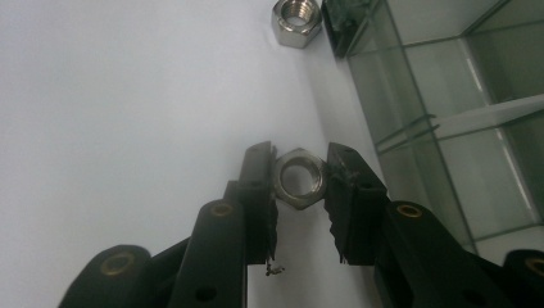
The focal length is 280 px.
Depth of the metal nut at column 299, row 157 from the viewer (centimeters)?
~9.3 centimeters.
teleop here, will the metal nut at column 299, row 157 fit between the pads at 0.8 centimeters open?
No.
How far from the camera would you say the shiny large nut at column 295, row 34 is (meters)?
~0.126 meters.
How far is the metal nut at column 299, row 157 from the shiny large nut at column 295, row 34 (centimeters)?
~6.5 centimeters.
